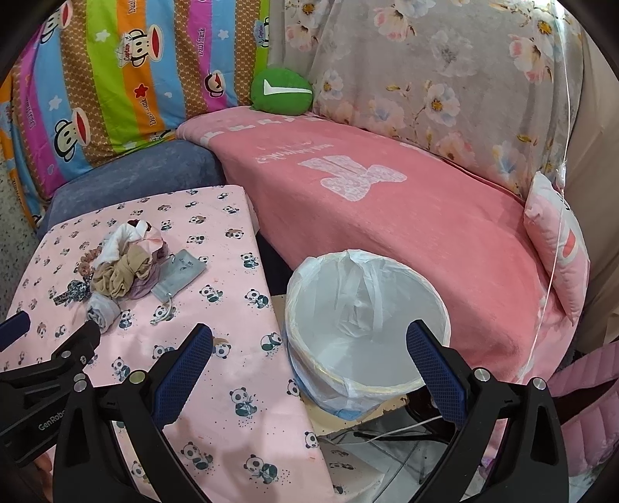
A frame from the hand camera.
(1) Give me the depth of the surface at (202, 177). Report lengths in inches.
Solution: 30.7 in
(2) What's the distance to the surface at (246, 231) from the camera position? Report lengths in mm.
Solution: 437 mm
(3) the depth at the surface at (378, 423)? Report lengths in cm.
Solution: 79.1 cm
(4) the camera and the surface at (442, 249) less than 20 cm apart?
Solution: No
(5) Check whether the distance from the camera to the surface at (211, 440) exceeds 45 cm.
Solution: No
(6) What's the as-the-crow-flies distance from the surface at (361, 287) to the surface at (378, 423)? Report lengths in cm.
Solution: 74.0 cm
